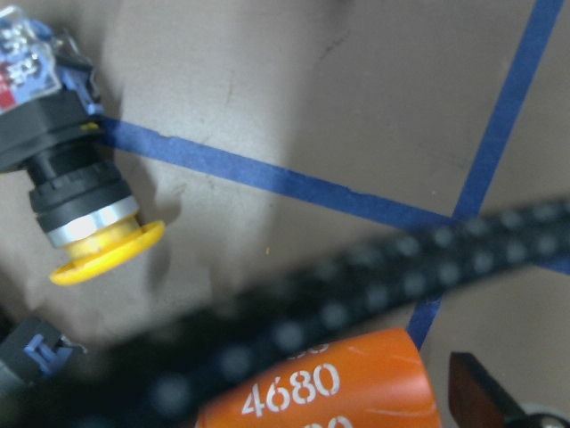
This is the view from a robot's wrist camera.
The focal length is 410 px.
Width-wise, the yellow cap comes in at 0.5 inches.
By my estimate, the yellow cap is 5.1 inches from the camera.
